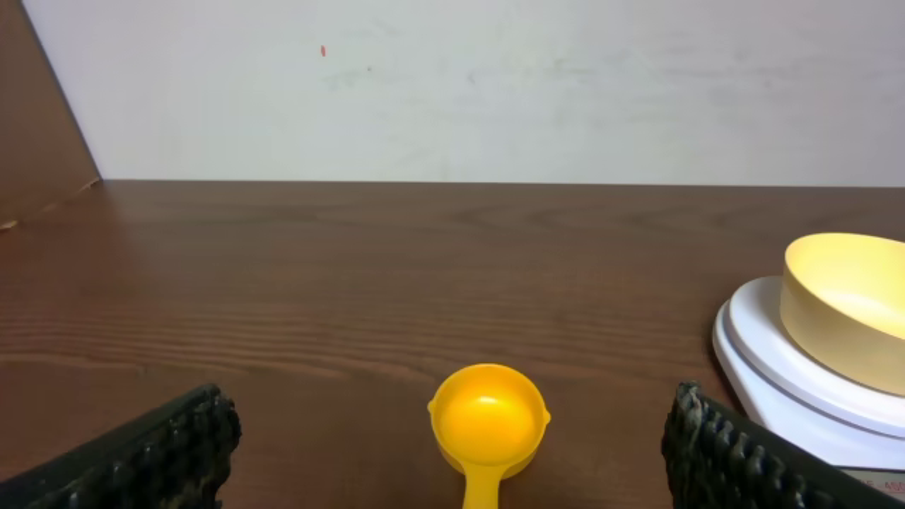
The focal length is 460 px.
> Is it the scale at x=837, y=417 or the yellow scoop at x=485, y=407 that's closer to the gripper fingers?
The answer is the yellow scoop.
